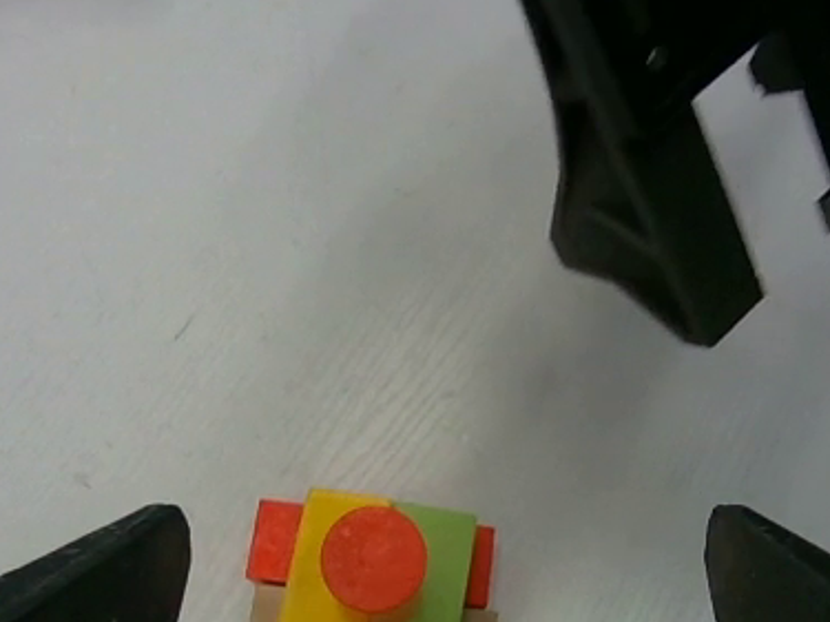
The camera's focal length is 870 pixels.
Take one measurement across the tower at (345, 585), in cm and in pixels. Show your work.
True size: about 7.6 cm
Opposite edges: (246, 572), (487, 604)
Size in the image = sqrt((487 - 246)^2 + (604 - 572)^2) = 243 px
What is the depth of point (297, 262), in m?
0.32
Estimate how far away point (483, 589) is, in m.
0.28
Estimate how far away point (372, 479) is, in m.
0.30
